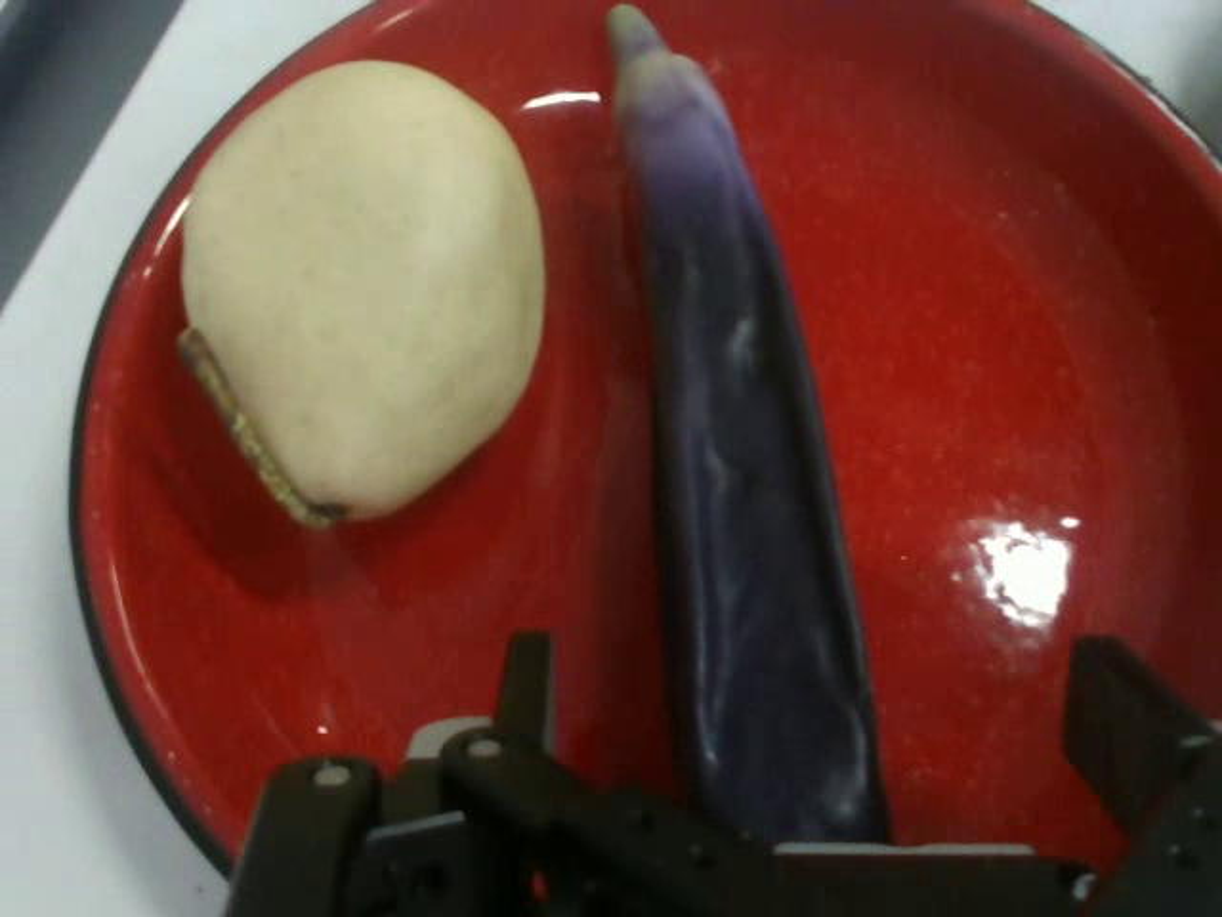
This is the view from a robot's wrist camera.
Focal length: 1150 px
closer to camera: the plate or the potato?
The potato

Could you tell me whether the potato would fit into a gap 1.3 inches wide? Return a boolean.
False

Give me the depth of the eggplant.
8.3 inches

